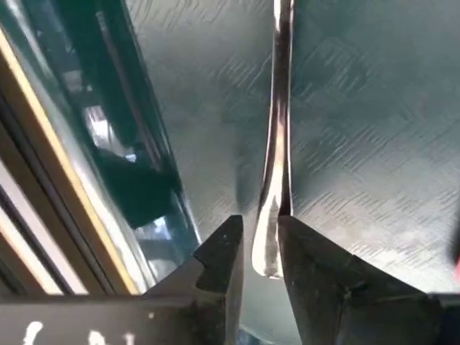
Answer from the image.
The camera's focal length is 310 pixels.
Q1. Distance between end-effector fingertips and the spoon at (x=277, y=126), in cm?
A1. 3.9 cm

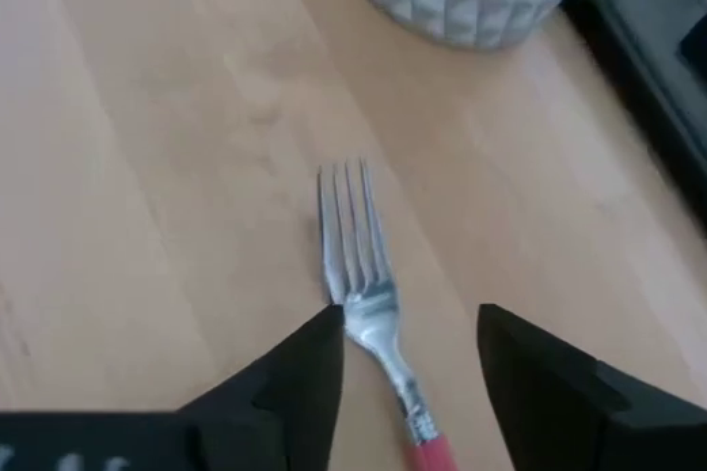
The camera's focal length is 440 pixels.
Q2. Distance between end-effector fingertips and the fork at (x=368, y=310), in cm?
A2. 5.1 cm

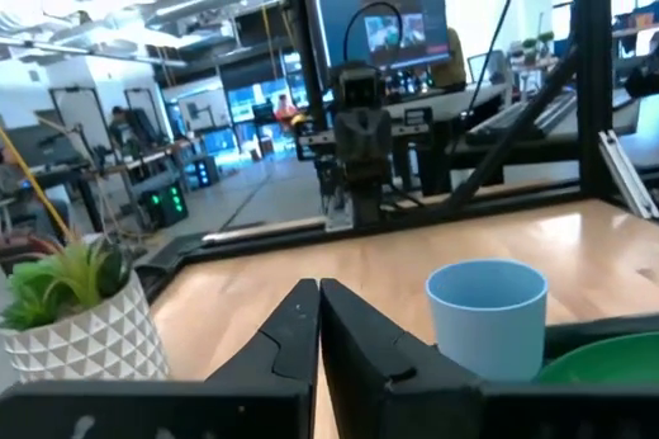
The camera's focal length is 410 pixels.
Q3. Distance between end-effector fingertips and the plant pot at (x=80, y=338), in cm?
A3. 30.3 cm

